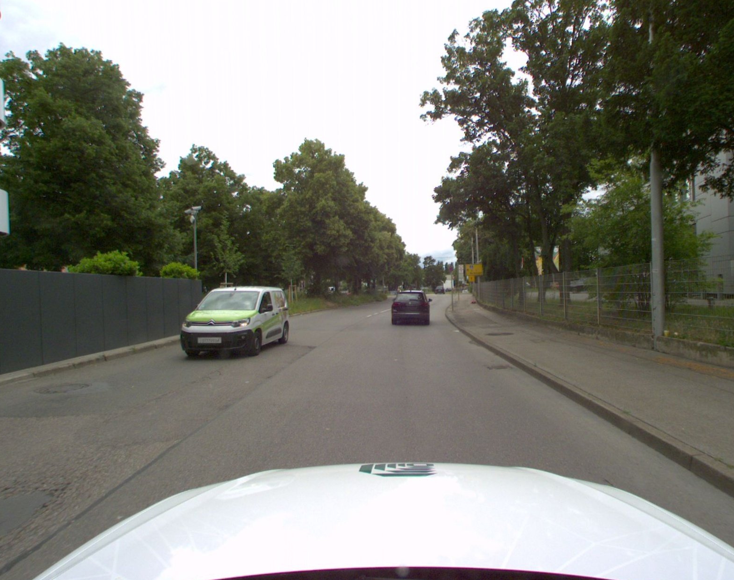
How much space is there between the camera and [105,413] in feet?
20.0

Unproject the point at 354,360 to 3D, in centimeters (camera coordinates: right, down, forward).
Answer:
(-26, 158, 1037)

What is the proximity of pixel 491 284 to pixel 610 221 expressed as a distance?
1757 cm

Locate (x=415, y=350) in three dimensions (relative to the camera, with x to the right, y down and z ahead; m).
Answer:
(1.31, 1.57, 11.83)

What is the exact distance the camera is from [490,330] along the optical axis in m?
15.5

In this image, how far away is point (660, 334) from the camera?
28.3 ft

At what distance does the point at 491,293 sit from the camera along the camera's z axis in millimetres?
29185

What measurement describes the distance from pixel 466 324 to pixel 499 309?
5.91m

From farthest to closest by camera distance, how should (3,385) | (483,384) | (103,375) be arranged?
(103,375) → (3,385) → (483,384)

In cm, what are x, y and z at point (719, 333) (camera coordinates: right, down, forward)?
(595, 72, 736)

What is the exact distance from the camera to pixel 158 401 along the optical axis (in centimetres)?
673

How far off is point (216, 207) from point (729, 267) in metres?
41.5

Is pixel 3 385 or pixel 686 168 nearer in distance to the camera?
pixel 3 385

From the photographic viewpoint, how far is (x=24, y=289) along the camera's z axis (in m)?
9.17

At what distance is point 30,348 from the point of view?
9258 millimetres

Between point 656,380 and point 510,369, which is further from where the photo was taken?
point 510,369

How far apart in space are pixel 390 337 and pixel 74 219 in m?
18.8

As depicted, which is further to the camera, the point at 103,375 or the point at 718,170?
the point at 718,170

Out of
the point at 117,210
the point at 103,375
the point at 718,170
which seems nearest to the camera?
the point at 103,375

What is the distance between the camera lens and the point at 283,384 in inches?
306

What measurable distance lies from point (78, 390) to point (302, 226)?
32.5m

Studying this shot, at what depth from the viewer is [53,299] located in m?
9.94

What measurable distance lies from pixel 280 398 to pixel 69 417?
8.67 ft
